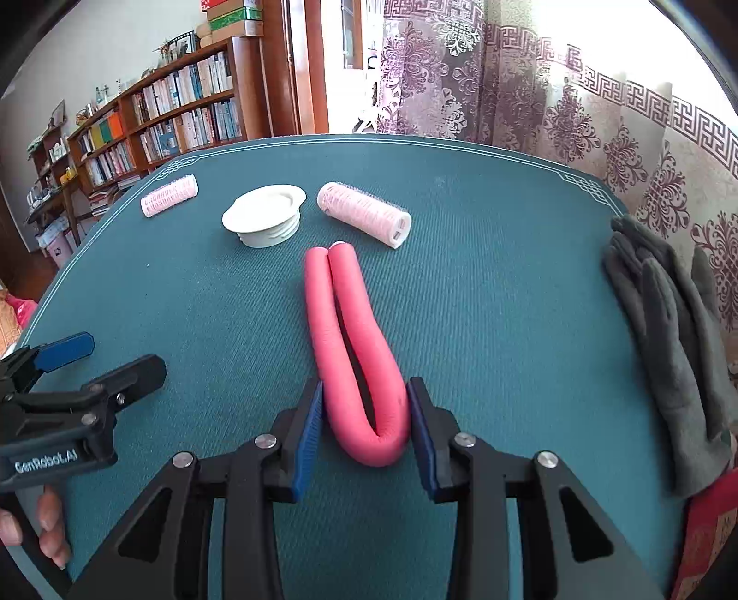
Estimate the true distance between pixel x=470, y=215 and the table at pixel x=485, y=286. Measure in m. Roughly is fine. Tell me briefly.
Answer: 0.08 m
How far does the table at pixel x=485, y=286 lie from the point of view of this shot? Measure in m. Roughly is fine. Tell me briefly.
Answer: I'd say 0.17 m.
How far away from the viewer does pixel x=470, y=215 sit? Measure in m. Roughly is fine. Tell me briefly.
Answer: 0.21 m, roughly.
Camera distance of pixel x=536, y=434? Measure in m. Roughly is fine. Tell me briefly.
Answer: The camera is 0.11 m from pixel x=536, y=434.
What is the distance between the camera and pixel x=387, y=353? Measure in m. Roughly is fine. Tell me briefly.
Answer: Around 0.12 m.
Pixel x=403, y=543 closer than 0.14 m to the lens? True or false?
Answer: True.
